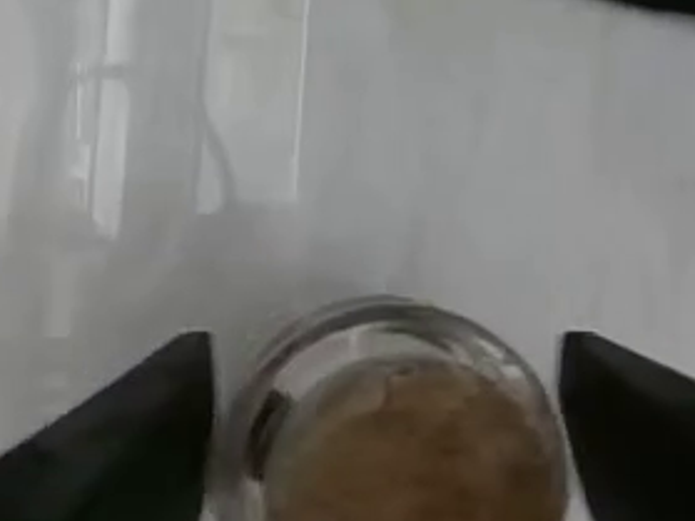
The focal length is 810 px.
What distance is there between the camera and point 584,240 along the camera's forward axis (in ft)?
0.48

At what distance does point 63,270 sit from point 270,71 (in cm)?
4.9

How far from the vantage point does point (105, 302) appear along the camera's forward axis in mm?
136

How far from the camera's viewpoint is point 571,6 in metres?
0.15

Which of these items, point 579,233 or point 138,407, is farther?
point 579,233

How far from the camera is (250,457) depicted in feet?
0.30

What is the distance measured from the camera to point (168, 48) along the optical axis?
13.8cm

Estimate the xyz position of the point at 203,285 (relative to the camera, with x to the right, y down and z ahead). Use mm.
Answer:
(-25, 4, 138)

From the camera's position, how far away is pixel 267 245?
13.9 centimetres

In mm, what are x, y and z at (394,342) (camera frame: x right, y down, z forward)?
(5, 9, 92)

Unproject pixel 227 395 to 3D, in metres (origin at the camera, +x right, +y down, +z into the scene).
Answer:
(-0.020, 0.023, 0.137)

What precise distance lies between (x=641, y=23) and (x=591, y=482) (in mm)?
90

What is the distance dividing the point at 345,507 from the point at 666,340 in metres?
0.08

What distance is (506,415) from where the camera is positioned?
91 millimetres

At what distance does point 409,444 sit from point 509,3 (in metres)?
0.09

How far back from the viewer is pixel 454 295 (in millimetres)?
143

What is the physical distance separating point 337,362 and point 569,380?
0.03 meters

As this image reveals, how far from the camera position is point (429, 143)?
0.468 ft

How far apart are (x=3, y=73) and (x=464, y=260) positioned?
0.281 ft

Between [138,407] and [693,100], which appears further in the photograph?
[693,100]

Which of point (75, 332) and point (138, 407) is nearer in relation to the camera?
point (138, 407)
